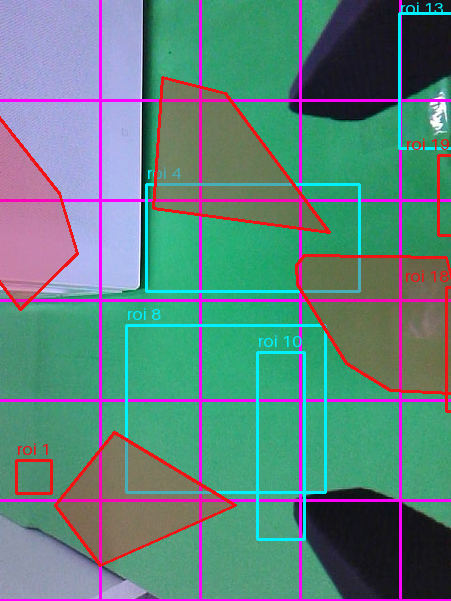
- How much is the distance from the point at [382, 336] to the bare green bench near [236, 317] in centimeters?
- 11.9 cm.
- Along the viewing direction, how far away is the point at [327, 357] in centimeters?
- 36.1 cm.
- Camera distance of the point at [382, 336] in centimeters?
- 33.6 cm.
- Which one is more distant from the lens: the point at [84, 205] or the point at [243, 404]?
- The point at [84, 205].
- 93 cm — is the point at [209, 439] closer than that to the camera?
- Yes.
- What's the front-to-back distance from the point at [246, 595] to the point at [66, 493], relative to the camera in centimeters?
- 17.6 cm.
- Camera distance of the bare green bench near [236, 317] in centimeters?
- 41.8 cm.
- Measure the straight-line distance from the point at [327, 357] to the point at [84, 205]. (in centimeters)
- 24.9 cm.
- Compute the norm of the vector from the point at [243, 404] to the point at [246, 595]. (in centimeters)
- 13.1 cm.
